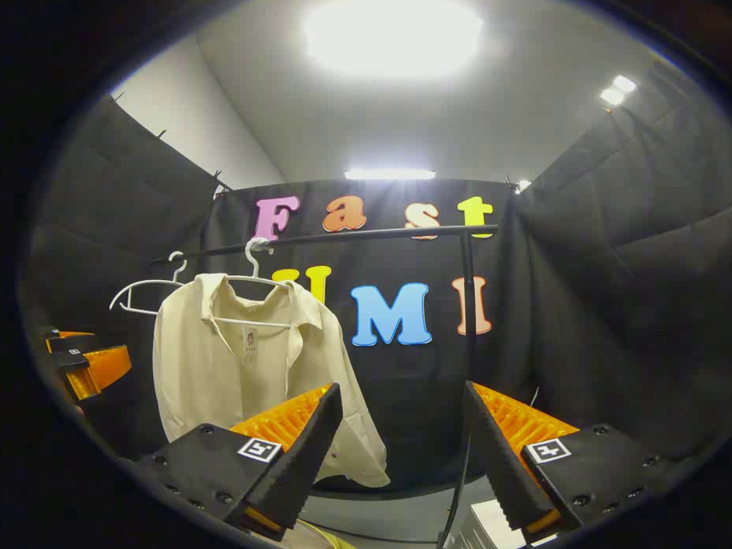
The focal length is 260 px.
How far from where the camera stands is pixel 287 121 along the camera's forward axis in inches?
83.90

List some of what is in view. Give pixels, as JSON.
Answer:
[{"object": "shirt", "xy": [238, 361]}]

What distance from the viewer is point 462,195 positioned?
1230 millimetres

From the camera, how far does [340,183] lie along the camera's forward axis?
133.0cm

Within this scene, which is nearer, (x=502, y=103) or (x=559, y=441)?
(x=559, y=441)

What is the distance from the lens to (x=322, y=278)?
115.4 centimetres

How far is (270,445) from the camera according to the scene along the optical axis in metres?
0.070

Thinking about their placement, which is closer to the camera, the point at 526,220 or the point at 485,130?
the point at 526,220

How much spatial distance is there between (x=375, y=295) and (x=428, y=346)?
0.343m

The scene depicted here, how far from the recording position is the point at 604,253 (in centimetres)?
53.2

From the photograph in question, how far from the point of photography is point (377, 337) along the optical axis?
1043mm

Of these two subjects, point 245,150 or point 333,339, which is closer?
point 333,339

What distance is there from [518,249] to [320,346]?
1.059 meters

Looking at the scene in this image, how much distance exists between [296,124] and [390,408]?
2.908 m

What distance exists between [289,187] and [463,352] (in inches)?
53.57

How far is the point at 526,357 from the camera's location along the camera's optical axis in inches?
35.68

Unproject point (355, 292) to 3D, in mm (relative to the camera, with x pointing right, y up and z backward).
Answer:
(-46, -89, -1117)

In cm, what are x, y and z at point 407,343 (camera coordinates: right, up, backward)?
(17.1, -33.1, -101.9)
